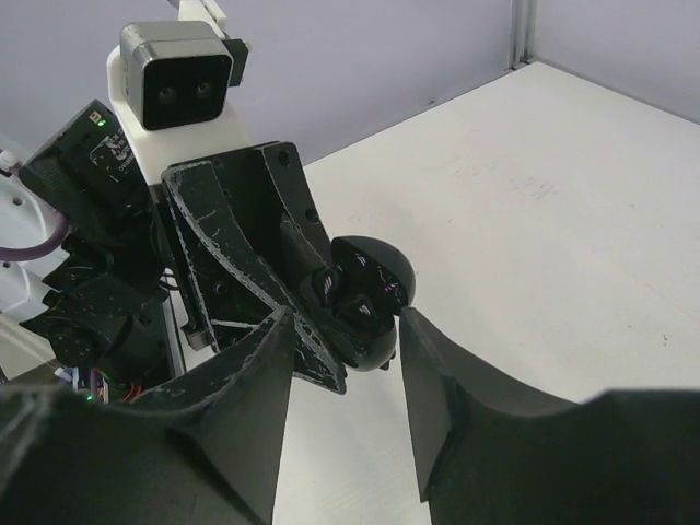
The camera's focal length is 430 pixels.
Prompt: Can you tell how far the point at (610, 264) is from the camera (centimetres)? Return JSON.
Response: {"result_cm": 43.5}

Prompt: what is distance between the point at (197, 104) and the point at (55, 326)
(in centimetres) Return JSON.
Response: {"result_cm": 26.5}

Prompt: Distance of the point at (61, 16) from the lens (centimetres)? Return JSON.
Response: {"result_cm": 50.1}

Prompt: How far away does the point at (197, 104) sit from the point where this was shot (centimetres)? Return JSON.
Response: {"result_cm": 20.3}

Prompt: how much behind the point at (639, 505) is the point at (268, 214)
(in centimetres) Return JSON.
Response: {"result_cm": 19.2}

Prompt: Is the point at (420, 209) less than 29 cm away from where the picture was taken? Return JSON.
Response: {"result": false}

Prompt: How far is the point at (268, 214) to the point at (61, 16) (centimetres)? Return JSON.
Response: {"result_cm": 48.8}

